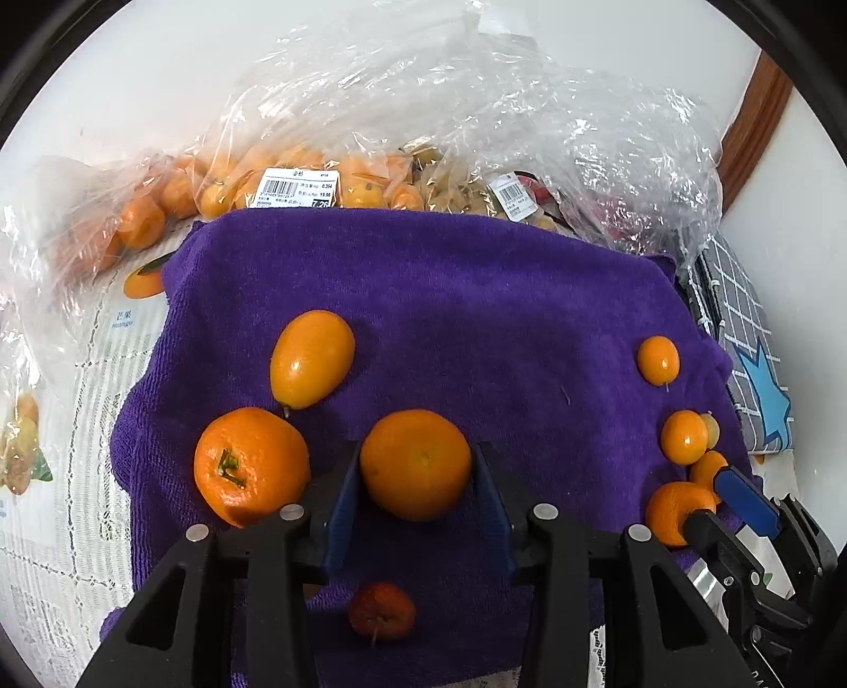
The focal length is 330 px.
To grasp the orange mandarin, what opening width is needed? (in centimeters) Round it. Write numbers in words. four centimetres
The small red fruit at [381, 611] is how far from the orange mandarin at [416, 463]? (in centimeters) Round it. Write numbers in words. five centimetres
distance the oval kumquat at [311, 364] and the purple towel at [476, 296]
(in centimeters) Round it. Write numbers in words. eleven centimetres
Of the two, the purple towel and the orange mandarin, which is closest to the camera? the orange mandarin
